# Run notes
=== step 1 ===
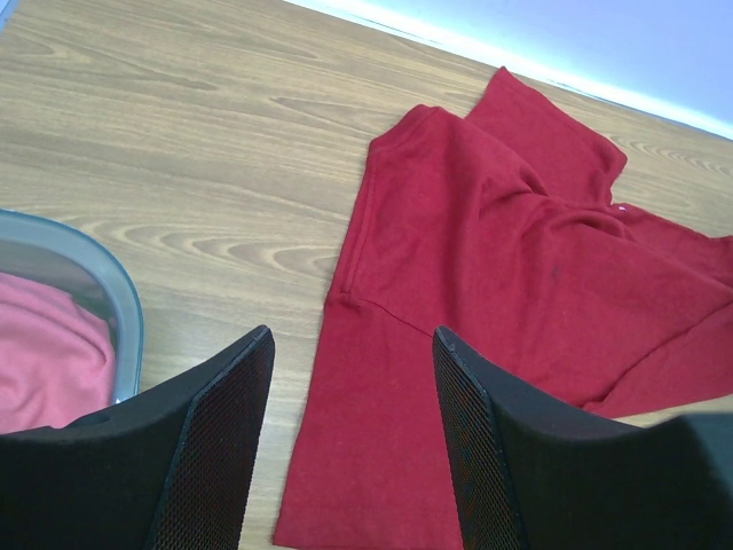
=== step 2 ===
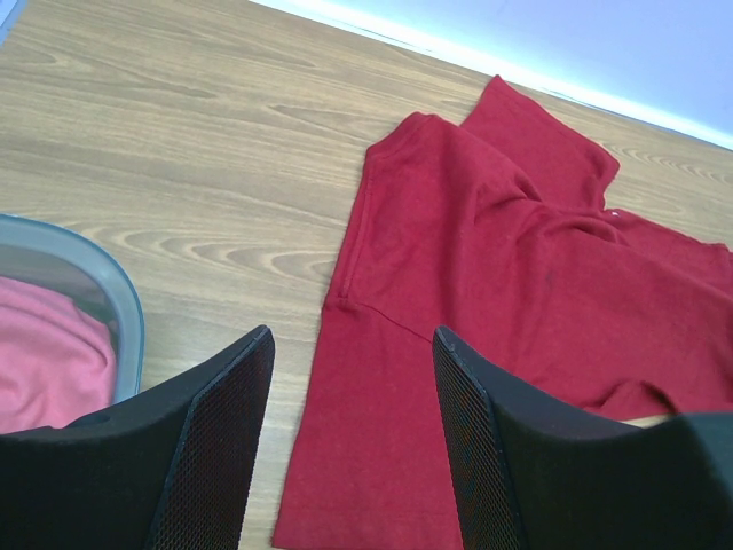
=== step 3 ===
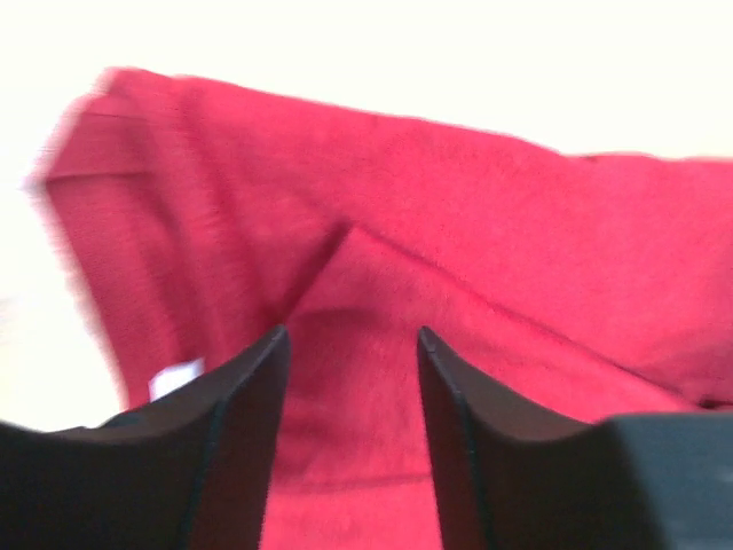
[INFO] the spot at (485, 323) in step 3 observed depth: 183 millimetres
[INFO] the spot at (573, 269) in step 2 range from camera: 450 millimetres
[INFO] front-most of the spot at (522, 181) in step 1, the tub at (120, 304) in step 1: The tub at (120, 304) in step 1
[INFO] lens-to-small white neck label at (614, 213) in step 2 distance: 504 millimetres
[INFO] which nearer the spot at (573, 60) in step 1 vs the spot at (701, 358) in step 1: The spot at (701, 358) in step 1
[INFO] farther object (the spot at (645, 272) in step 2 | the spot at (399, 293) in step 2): The spot at (645, 272) in step 2
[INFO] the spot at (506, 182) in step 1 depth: 425 millimetres
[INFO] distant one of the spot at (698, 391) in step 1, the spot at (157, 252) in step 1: The spot at (698, 391) in step 1
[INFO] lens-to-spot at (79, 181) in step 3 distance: 147 millimetres
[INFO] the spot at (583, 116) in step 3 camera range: 185 millimetres
